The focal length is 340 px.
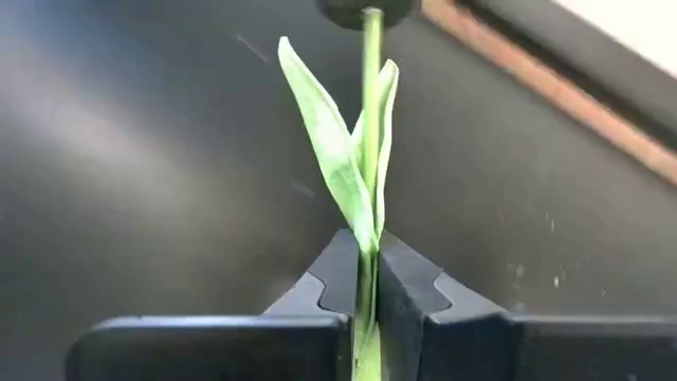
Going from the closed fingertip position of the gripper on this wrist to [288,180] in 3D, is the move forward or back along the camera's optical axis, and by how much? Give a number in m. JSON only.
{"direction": "forward", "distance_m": 0.050}

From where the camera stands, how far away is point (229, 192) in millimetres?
158

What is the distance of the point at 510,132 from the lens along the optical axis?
16.0 cm

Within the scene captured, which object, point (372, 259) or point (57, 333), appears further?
point (57, 333)

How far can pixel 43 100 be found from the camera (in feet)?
0.540

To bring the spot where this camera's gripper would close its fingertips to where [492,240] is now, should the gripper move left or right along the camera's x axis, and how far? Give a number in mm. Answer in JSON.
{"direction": "right", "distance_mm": 60}

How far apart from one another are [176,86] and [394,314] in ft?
0.482

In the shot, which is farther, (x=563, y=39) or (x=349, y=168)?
(x=563, y=39)

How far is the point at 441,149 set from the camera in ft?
0.523

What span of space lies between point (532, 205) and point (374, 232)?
96mm

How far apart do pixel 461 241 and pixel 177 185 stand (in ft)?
0.434

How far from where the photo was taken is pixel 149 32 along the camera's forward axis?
0.550 feet

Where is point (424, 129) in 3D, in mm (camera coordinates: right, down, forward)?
(41, -27, 161)

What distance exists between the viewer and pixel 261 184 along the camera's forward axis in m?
0.159

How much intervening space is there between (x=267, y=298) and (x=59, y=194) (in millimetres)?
109

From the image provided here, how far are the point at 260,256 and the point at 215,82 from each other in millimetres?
85

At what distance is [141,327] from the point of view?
0.034 m

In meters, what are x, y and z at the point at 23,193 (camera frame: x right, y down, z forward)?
(-0.146, 0.003, 0.159)

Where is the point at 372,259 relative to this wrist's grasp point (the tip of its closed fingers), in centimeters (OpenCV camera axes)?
(-0.1, 0.1, -1.5)

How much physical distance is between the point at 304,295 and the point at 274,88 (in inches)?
4.82

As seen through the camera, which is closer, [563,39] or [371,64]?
[371,64]

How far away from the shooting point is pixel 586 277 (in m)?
0.152

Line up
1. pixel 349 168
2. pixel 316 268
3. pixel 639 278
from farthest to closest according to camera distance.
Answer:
pixel 639 278
pixel 349 168
pixel 316 268

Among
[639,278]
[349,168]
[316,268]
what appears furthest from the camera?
[639,278]

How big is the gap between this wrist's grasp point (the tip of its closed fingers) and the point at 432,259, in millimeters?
57

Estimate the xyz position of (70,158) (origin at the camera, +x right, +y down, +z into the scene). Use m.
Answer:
(-0.125, -0.014, 0.161)

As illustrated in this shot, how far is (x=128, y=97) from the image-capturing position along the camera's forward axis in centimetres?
16.4
